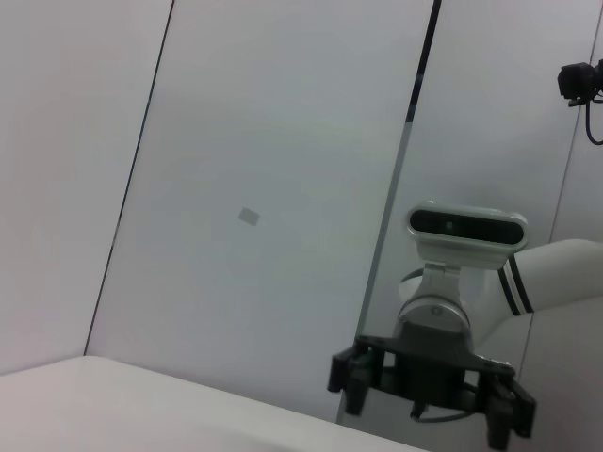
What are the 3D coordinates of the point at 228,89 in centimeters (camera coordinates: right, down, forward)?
(-9.2, -19.2, 79.5)

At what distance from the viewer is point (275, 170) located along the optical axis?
786 millimetres

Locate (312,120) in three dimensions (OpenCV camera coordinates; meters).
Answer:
(0.023, -0.149, 0.785)

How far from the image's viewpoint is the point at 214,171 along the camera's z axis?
0.793 meters

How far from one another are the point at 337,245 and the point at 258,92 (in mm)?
237

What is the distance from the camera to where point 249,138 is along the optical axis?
31.12 inches

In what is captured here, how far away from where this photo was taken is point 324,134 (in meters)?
0.783

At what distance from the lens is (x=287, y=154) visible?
2.576ft

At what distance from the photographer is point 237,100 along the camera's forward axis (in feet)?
2.604

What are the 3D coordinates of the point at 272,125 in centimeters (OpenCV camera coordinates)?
(-3.1, -14.2, 78.8)

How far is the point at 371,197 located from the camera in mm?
775

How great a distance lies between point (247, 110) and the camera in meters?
0.792

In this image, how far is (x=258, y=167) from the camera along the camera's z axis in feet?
2.585
